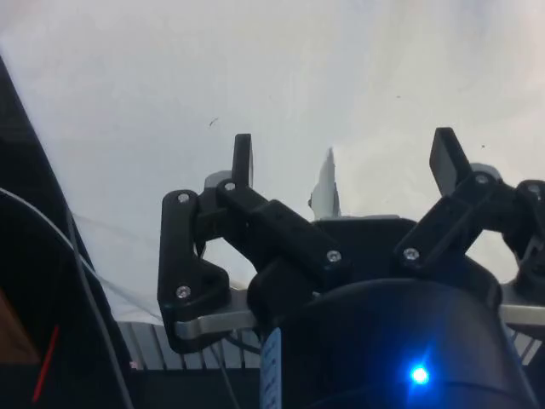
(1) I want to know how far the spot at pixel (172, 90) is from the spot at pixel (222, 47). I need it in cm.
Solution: approx. 8.3 centimeters
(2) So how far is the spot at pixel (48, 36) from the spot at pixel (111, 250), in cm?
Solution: approx. 35.7 centimeters
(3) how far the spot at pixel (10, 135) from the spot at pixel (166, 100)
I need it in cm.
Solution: approx. 83.5 centimeters
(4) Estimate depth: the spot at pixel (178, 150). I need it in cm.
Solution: approx. 66.9 centimeters
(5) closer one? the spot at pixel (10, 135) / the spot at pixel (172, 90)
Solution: the spot at pixel (172, 90)
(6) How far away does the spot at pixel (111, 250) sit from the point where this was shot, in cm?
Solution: approx. 81.6 centimeters
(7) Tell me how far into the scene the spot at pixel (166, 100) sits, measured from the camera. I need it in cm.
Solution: approx. 61.6 centimeters
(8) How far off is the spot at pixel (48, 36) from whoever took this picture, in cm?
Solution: approx. 56.0 centimeters
